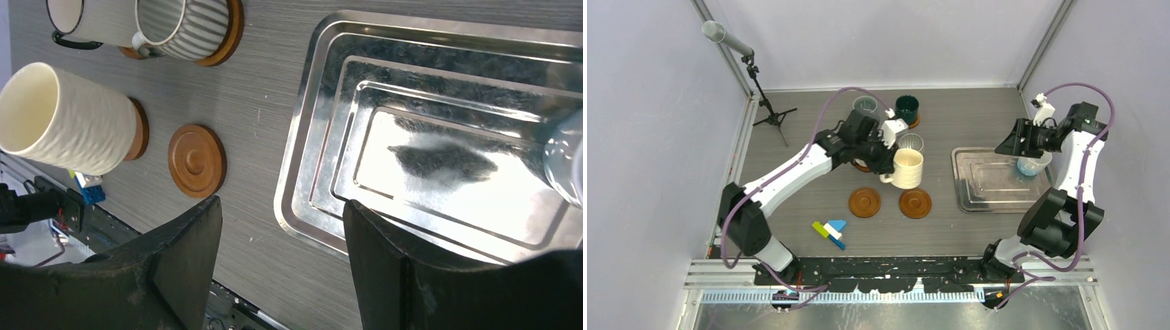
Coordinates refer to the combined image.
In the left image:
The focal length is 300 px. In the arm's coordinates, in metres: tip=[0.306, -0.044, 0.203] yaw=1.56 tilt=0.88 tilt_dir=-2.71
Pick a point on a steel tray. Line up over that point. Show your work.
Steel tray: at (323, 137)
Going straight down, the gripper lands at: (367, 167)
Gap right in the picture ~ -0.051 m
Gap up in the picture ~ 0.031 m
Picture right, in the arm's axes = (cos(yaw), sin(yaw)) = (cos(1.56), sin(1.56)) = (0.011, 1.000)
Picture up, in the arm's axes = (-sin(yaw), cos(yaw)) = (-1.000, 0.011)
Move = gap right * picture right + gap up * picture up = -0.051 * (0.011, 1.000) + 0.031 * (-1.000, 0.011) = (-0.032, -0.051) m
New position = tip + move = (0.306, -0.044) + (-0.032, -0.051) = (0.274, -0.095) m
Distance to move = sqrt((-0.032)**2 + (-0.051)**2) = 0.060 m
Already lined up (within 0.02 m)? 0.060 >= 0.02, so no
